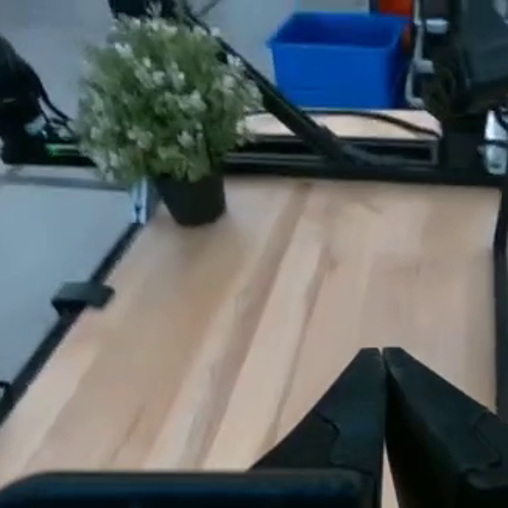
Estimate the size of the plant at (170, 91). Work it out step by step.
True span: about 17.0 cm
Endpoints: (96, 162), (220, 44)
Span in pixels = sqrt((220 - 96)^2 + (162 - 44)^2) = 171 px
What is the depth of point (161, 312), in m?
0.49
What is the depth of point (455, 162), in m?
0.59
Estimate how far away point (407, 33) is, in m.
2.26
